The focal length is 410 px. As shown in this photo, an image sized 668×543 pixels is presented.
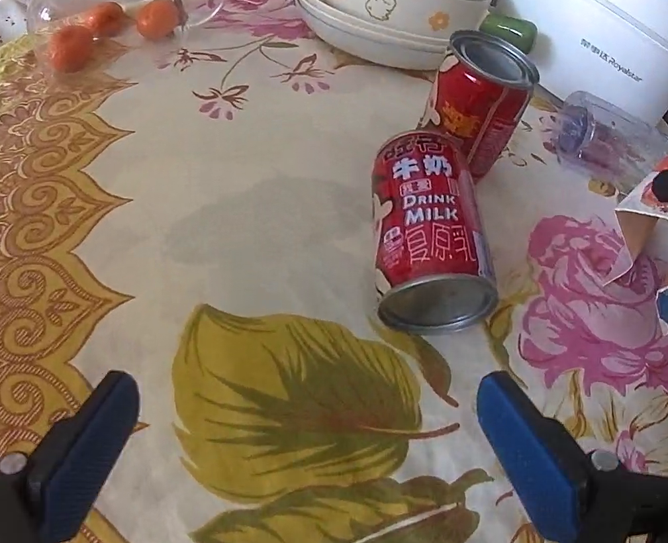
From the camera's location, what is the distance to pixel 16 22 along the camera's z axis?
0.916 ft

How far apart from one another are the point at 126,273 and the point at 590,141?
0.294 metres

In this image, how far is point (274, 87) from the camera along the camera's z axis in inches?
10.44

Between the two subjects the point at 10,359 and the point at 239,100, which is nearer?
the point at 10,359

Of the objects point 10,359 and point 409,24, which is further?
point 409,24

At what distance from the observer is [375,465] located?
0.149 meters

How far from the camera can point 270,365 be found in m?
0.165

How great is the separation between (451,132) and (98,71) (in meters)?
0.269

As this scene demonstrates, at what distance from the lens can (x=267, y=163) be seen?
0.735 ft

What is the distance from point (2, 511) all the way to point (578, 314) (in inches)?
10.01

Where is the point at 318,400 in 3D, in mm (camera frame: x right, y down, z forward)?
(-6, 53, 161)

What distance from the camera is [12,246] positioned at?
0.558 ft

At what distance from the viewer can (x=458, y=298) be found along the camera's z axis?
0.158 m

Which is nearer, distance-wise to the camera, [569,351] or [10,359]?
[10,359]

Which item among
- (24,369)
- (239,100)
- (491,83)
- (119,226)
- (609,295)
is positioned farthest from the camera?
(239,100)

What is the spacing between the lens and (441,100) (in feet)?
0.631

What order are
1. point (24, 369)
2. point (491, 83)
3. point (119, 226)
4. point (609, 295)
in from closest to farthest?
point (24, 369) < point (491, 83) < point (119, 226) < point (609, 295)

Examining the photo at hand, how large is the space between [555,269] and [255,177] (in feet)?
0.597

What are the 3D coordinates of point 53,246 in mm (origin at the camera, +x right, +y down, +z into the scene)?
(-145, -13, 175)

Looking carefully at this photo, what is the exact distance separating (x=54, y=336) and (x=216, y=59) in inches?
9.23

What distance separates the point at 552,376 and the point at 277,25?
0.345 metres

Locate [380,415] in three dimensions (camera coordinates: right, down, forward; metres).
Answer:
(0.020, 0.060, 0.161)

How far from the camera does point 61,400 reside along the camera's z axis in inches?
5.46
